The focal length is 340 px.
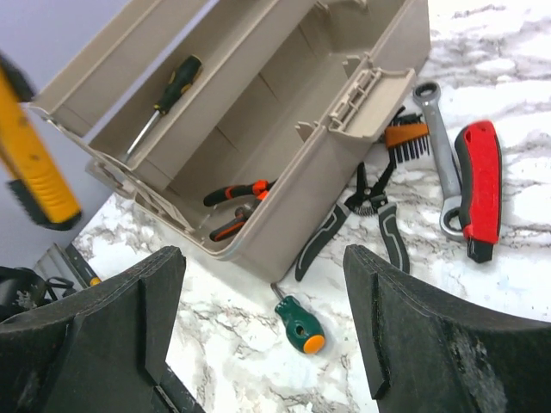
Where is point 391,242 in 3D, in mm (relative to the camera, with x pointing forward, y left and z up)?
(338, -114, -34)

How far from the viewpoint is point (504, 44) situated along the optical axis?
0.420 metres

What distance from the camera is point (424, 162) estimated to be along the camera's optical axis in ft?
1.260

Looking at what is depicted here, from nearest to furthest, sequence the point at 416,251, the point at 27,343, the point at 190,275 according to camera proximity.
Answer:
the point at 27,343 < the point at 416,251 < the point at 190,275

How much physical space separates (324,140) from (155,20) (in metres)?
0.291

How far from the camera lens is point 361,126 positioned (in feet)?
1.083

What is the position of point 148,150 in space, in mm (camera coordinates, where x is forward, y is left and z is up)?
(359, 138, 62)

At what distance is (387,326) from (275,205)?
231 mm

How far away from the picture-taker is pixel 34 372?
59mm

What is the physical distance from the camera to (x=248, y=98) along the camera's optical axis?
0.509 metres

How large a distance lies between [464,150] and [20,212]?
31.18 inches

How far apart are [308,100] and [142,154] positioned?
0.298 metres

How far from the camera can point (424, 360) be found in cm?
7.0

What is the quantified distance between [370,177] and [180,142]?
0.747 feet

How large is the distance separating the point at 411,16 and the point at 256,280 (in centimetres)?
35.9

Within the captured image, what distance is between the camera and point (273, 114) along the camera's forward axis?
54.3cm

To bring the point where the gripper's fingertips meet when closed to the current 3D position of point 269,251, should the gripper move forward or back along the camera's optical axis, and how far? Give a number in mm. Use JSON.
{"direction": "forward", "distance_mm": 194}

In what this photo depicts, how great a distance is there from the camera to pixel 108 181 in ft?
1.675

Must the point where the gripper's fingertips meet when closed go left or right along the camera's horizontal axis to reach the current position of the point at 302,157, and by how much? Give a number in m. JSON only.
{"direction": "right", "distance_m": 0.030}

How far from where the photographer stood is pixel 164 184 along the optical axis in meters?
0.384

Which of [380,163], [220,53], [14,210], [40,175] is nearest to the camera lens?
[40,175]

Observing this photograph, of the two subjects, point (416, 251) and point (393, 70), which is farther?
point (393, 70)

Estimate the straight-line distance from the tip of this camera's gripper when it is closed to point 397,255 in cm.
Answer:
21.7

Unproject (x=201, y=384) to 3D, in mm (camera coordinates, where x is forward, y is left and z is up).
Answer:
(369, 84, -194)

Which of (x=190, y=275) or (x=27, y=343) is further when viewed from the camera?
(x=190, y=275)

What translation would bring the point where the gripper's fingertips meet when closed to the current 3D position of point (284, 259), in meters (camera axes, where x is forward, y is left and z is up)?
(0.219, -0.013, -0.036)
